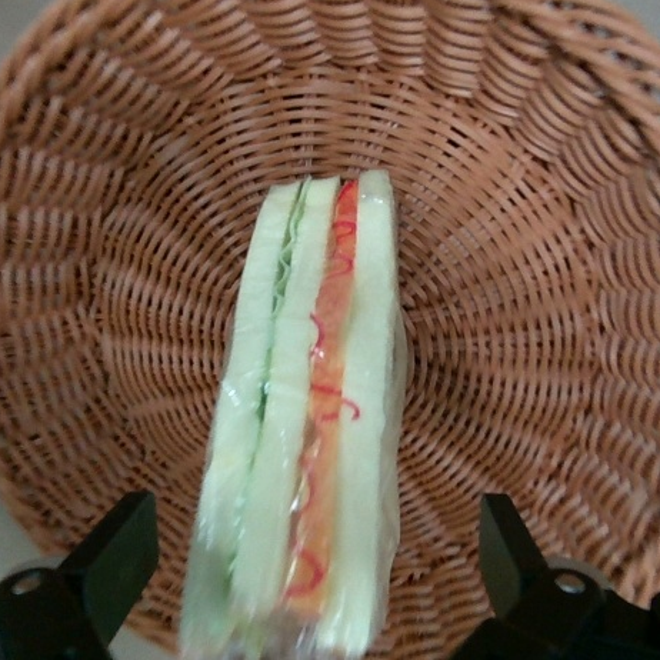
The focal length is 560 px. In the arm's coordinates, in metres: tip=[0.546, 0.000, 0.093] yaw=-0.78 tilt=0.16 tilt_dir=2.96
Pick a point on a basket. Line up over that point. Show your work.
Basket: at (589, 260)
Where the gripper would land: (322, 502)
Gap right in the image ~ 0.091 m
Gap up in the image ~ 0.060 m
Image right, in the arm's axes = (cos(yaw), sin(yaw)) = (cos(-0.78), sin(-0.78)) = (0.711, -0.703)
Image up, in the arm's axes = (-sin(yaw), cos(yaw)) = (0.703, 0.711)
Move = gap right * image right + gap up * image up = 0.091 * (0.711, -0.703) + 0.060 * (0.703, 0.711) = (0.107, -0.021) m
Target = tip + move = (0.546, 0.000) + (0.107, -0.021) = (0.653, -0.021) m
Distance to move = sqrt(0.107**2 + (-0.021)**2) = 0.109 m
Lined up already (within 0.02 m)? 0.109 >= 0.02, so no
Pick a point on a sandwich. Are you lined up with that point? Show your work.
Sandwich: at (312, 430)
Where the gripper would land: (322, 502)
Gap right in the image ~ -0.001 m
Gap up in the image ~ 0.025 m
Image right, in the arm's axes = (cos(yaw), sin(yaw)) = (cos(-0.78), sin(-0.78)) = (0.711, -0.703)
Image up, in the arm's axes = (-sin(yaw), cos(yaw)) = (0.703, 0.711)
Move = gap right * image right + gap up * image up = -0.001 * (0.711, -0.703) + 0.025 * (0.703, 0.711) = (0.017, 0.018) m
Target = tip + move = (0.546, 0.000) + (0.017, 0.018) = (0.563, 0.018) m
Distance to move = sqrt(0.017**2 + 0.018**2) = 0.025 m
Lined up (within 0.02 m)? 0.025 >= 0.02, so no
